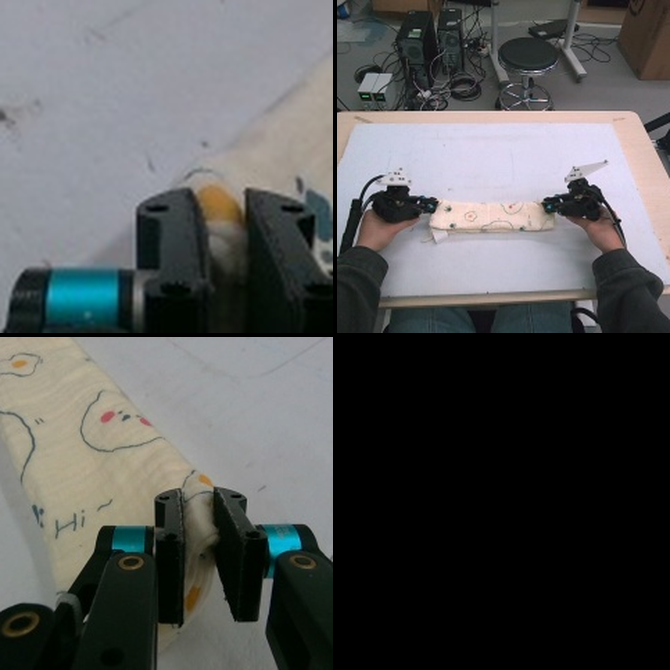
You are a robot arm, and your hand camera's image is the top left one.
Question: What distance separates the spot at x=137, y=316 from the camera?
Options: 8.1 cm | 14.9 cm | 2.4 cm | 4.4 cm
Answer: 8.1 cm

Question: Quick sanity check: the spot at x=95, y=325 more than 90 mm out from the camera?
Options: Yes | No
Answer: No

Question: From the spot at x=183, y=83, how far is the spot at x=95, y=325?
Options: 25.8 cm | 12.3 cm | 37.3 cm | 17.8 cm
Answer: 12.3 cm

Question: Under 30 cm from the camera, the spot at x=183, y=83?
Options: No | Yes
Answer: Yes

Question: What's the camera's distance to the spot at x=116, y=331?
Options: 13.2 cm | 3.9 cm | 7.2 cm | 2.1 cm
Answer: 7.2 cm

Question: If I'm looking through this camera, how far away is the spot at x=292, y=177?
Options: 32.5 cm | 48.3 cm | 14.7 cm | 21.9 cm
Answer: 14.7 cm

